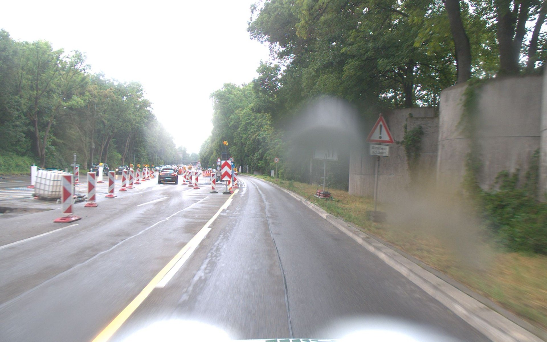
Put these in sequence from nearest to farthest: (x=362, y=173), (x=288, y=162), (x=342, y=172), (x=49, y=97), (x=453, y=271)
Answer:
(x=453, y=271), (x=362, y=173), (x=342, y=172), (x=49, y=97), (x=288, y=162)

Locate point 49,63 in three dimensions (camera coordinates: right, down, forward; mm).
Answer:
(-28864, -12638, 58251)

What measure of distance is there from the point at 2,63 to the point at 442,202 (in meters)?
43.1

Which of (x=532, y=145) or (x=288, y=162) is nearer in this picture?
(x=532, y=145)

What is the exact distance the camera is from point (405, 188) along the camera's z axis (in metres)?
20.7

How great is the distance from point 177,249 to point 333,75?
1846cm

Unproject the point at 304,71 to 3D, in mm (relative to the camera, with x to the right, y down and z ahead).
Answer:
(1837, -6491, 32391)

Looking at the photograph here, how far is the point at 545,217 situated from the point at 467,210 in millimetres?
4178

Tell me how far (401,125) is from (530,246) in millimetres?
14042

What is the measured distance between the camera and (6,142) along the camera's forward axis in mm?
48057

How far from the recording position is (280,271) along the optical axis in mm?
7173

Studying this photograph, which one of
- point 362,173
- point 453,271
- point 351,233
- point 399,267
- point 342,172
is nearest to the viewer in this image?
point 453,271

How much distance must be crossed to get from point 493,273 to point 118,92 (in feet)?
256

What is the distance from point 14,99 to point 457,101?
47.8m

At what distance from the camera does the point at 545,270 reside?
251 inches

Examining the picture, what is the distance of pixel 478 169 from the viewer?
1225 cm

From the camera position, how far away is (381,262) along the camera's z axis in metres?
7.88

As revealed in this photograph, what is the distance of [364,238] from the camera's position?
9.88 m

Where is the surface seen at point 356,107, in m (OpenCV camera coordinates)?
(3.96, -2.91, 23.21)

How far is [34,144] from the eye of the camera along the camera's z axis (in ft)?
173

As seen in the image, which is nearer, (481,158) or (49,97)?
(481,158)

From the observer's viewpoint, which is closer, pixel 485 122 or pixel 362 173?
pixel 485 122

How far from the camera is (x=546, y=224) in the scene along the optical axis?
8.17 m
